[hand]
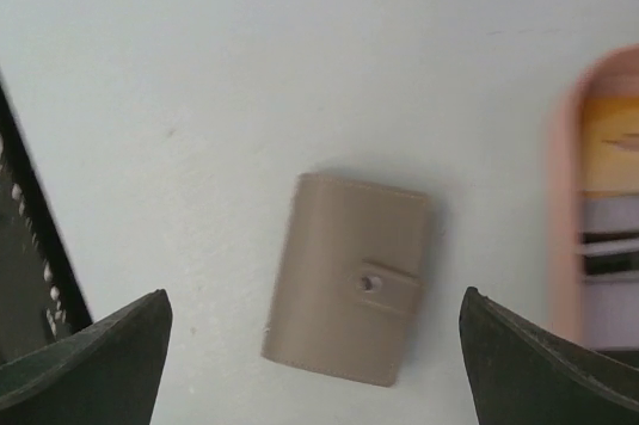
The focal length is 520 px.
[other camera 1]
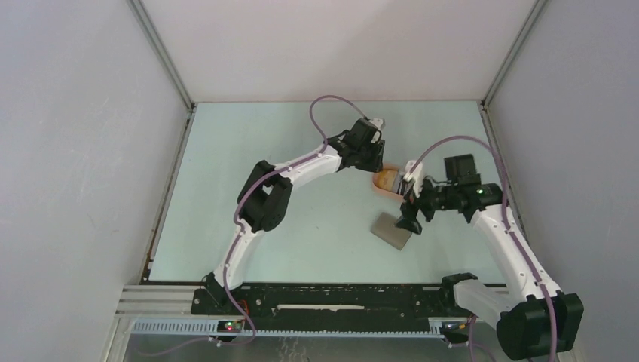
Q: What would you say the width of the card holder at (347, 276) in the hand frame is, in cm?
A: I'd say 7.8 centimetres.
